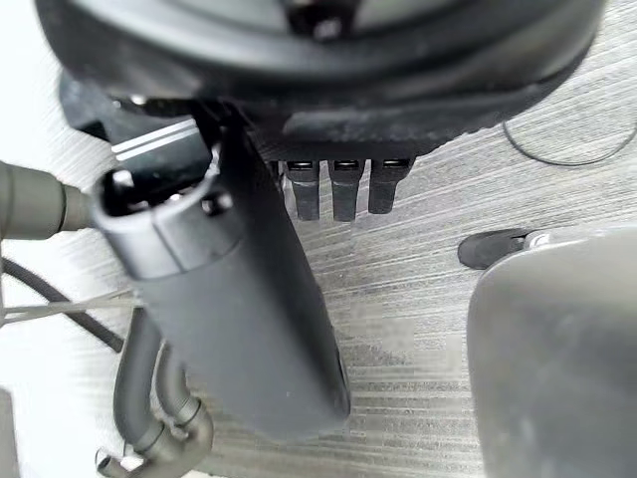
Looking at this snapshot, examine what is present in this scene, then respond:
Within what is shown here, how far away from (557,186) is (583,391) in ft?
1.553

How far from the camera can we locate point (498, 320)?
0.164 metres

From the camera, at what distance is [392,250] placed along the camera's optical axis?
2.040ft

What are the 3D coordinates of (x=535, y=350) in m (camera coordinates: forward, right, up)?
(0.149, 0.106, -0.053)

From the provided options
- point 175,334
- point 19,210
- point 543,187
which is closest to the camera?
point 175,334

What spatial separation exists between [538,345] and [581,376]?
0.020m

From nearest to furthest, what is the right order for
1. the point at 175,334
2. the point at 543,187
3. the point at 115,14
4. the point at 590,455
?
the point at 115,14 → the point at 175,334 → the point at 590,455 → the point at 543,187

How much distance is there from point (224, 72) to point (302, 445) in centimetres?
87.1

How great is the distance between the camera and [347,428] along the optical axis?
2.229ft

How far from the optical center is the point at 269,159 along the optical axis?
10.0cm

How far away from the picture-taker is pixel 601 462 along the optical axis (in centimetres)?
11.7

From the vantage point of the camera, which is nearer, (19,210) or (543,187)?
(19,210)

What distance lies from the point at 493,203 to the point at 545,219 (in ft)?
0.272

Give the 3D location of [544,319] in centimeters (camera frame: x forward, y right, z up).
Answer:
(15.3, 11.4, -3.9)

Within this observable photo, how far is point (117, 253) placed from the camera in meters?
0.049

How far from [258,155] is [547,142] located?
597 millimetres

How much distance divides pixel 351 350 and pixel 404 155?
2.079ft

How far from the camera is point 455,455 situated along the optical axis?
571mm

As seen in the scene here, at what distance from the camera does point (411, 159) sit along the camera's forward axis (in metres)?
0.118

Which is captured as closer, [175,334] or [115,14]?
[115,14]

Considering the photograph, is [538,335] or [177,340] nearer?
[177,340]

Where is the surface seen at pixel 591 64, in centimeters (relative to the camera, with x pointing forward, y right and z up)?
(46.5, 42.8, 28.5)

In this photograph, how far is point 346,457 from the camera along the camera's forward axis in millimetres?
682
